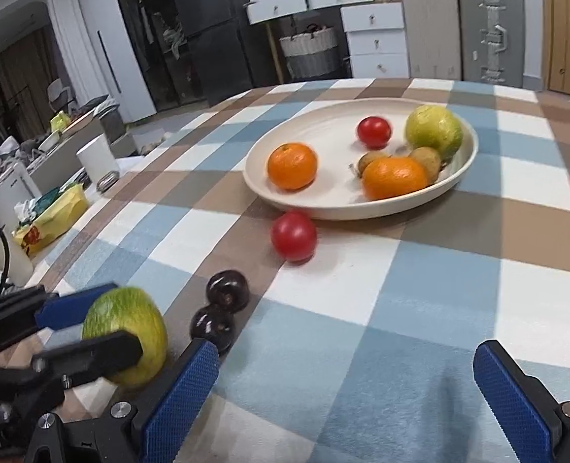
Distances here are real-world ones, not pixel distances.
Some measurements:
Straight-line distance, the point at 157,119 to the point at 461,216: 3658 mm.
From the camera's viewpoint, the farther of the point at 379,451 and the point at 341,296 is the point at 341,296.
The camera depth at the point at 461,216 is 183 mm.
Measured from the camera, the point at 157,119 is 3206 mm away.
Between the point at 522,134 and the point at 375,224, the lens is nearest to the point at 375,224.
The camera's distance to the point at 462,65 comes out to 1409 mm.
